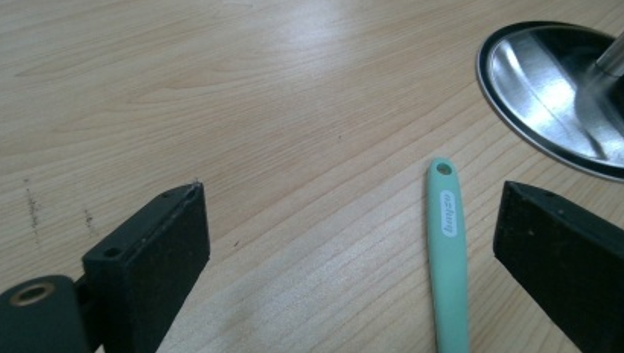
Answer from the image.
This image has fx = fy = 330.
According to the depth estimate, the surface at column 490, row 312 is 139 mm from the camera.
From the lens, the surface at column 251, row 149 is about 178 mm away.
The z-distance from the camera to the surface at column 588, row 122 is 195 mm.
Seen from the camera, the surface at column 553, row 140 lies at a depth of 188 mm.
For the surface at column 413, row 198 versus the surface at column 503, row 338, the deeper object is the surface at column 413, row 198.
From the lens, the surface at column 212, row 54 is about 216 mm away.
